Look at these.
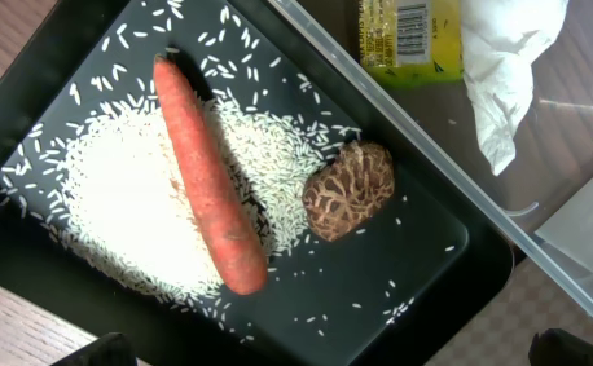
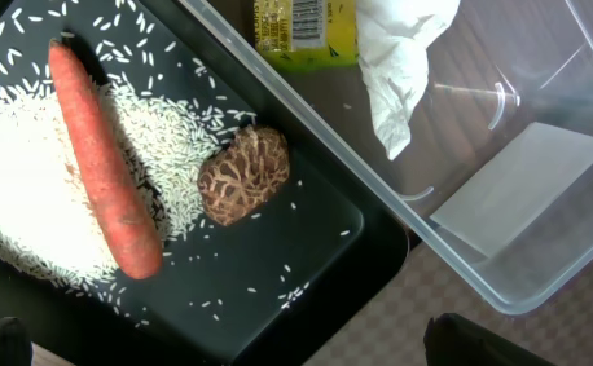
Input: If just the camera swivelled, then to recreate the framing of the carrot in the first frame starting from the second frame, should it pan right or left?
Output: left
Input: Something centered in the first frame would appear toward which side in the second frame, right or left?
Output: left
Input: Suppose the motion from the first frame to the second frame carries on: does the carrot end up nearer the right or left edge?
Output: left
